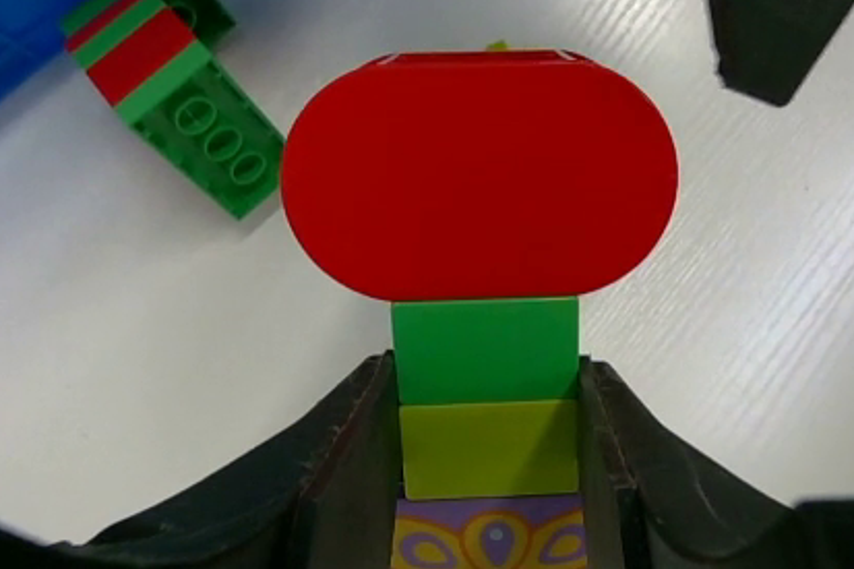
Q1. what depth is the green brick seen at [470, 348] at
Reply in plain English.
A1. Seen from the camera, the green brick seen at [470, 348] lies at a depth of 5.4 inches.

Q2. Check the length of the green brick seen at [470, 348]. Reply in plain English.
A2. The maximum extent of the green brick seen at [470, 348] is roughly 1.2 inches.

